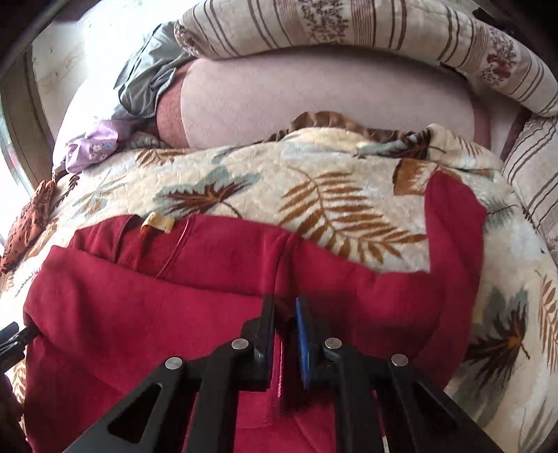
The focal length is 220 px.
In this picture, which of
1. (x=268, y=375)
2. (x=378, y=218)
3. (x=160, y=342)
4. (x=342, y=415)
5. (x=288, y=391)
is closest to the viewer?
(x=342, y=415)

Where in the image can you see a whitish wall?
(87, 45)

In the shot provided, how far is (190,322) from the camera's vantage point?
14.2cm

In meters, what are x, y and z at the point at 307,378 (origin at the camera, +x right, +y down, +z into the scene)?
(0.009, 0.045, 0.064)

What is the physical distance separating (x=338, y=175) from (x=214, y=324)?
22.9 centimetres

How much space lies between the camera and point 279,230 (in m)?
0.19

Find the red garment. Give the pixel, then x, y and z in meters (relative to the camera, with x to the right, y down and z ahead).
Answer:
(195, 299), at (-0.067, 0.041, 0.157)

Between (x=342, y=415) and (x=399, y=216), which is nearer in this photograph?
(x=342, y=415)

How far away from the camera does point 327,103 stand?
1.019ft

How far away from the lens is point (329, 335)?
8.3 centimetres

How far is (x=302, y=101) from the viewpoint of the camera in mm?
315

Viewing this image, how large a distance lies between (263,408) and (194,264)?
13.4cm

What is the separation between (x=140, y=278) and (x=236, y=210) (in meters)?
0.13

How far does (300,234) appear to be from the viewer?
206 mm

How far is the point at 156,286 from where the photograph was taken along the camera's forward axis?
0.548 ft

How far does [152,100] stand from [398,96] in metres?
0.52

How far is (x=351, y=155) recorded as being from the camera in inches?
11.85

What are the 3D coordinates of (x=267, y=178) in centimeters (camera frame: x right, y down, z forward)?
(-1.7, -9.1, 27.1)

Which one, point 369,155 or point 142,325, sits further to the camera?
point 369,155

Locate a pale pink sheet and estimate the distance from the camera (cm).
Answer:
(314, 101), 31.2 cm
